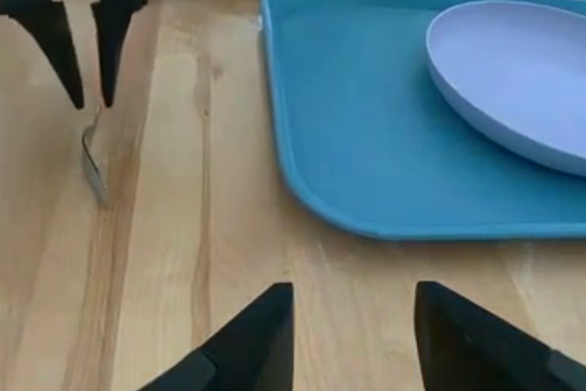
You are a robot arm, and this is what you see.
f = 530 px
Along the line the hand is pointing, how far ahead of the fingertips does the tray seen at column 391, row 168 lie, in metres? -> 0.267 metres
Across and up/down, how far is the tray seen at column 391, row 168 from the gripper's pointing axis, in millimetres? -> Right by 53 millimetres; down by 48 millimetres
